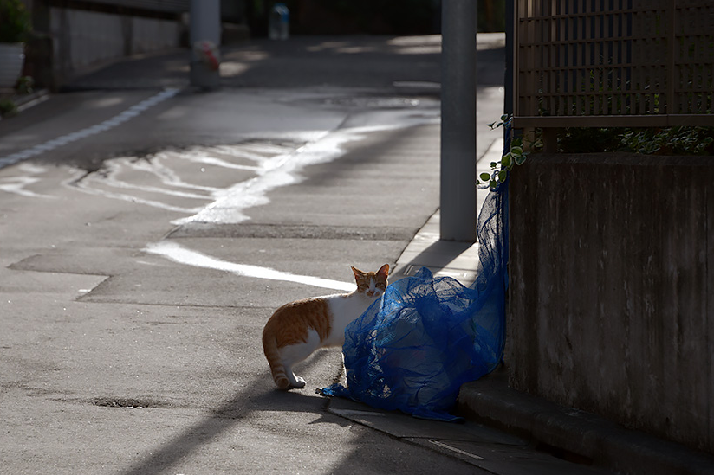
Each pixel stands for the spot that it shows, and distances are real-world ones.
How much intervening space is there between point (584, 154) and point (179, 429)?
8.51 ft

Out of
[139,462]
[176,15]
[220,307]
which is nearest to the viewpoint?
[139,462]

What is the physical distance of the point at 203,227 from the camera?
933 inches

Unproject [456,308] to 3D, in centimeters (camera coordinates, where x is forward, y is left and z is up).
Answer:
(1269, -60, -43)

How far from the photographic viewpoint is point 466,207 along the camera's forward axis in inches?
852

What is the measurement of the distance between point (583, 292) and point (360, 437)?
1.43 metres

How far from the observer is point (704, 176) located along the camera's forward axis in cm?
966

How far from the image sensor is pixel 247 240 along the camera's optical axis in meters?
22.5

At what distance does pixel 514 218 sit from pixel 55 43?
39.1 meters

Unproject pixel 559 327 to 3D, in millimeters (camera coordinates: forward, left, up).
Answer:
(11520, -1109, -494)

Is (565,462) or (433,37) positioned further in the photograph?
(433,37)

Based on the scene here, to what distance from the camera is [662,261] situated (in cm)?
1018

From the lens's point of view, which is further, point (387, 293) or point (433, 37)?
point (433, 37)

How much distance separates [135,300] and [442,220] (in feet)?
17.7

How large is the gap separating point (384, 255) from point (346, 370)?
7.50 m

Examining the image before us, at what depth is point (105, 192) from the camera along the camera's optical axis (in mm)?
28197

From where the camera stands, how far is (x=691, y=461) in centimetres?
971

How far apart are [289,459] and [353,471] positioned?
0.37 meters

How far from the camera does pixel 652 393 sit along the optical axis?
412 inches

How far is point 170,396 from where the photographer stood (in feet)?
39.4

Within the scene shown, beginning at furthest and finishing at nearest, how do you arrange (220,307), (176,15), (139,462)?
(176,15)
(220,307)
(139,462)

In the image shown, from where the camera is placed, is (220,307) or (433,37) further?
(433,37)

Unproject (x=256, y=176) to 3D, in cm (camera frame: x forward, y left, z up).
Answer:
(3008, 144, 87)
